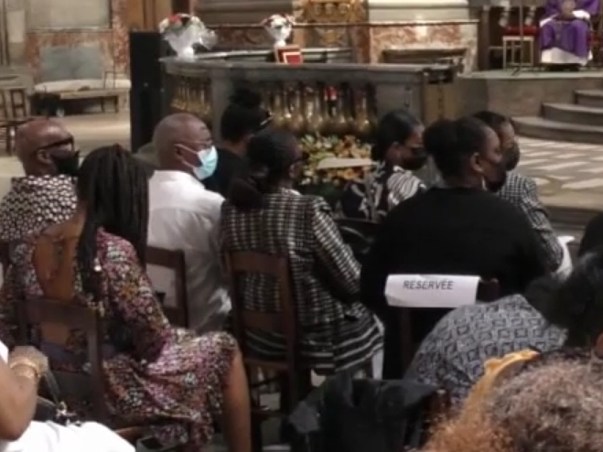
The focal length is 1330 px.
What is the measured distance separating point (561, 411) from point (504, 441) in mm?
69

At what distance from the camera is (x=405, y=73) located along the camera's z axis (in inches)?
344

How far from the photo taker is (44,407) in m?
3.80

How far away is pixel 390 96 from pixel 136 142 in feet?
16.7

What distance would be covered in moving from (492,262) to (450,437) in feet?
8.53

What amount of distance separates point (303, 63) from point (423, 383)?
8279 mm

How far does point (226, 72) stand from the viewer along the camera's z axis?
10242 millimetres

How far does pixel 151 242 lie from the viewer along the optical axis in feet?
17.7

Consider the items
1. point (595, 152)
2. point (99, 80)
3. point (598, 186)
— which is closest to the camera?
point (598, 186)

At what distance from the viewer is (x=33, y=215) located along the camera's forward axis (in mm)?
4767

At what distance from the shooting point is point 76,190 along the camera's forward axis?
15.0 feet

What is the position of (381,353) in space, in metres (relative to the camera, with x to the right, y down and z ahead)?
(0.31, 0.49, 5.20)

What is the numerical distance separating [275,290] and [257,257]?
25cm

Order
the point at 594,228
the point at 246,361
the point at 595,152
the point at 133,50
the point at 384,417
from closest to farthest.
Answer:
the point at 384,417, the point at 594,228, the point at 246,361, the point at 595,152, the point at 133,50

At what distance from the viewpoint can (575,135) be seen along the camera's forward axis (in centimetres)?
1190

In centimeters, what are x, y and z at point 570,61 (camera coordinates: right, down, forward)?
(293, -179, 1427)

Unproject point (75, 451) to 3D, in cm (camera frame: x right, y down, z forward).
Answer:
(-55, 56, 346)

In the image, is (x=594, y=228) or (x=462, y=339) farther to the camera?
(x=594, y=228)

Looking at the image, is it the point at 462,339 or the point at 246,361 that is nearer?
the point at 462,339

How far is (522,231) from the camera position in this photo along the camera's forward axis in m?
4.02

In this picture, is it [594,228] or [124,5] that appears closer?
[594,228]

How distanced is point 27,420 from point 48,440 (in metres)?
0.17

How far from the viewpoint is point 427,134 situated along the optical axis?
4.43m
